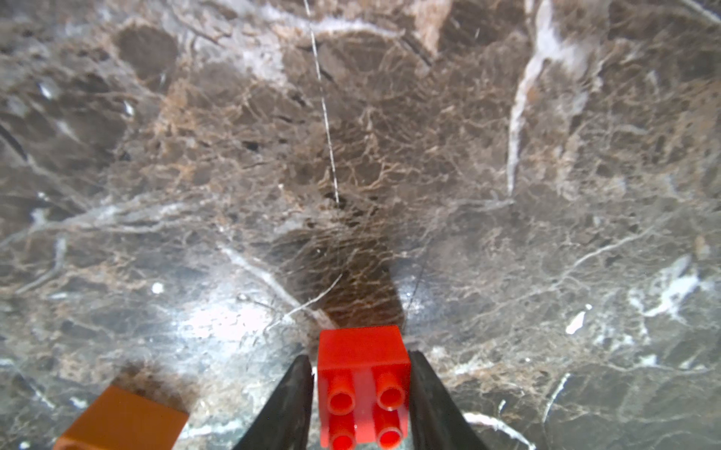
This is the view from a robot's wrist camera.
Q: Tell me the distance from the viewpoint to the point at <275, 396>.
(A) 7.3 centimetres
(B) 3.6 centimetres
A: A
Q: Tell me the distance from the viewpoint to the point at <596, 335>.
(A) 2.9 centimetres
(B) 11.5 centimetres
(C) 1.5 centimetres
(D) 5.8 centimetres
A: B
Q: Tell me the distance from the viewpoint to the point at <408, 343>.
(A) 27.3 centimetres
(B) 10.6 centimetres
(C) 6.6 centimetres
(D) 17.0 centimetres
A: B
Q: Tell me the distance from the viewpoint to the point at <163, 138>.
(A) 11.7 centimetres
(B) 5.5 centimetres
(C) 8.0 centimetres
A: C
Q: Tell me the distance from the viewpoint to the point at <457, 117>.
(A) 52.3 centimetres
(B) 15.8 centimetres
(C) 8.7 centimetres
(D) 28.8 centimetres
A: C
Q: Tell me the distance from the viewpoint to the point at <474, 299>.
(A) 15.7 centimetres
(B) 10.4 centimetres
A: B
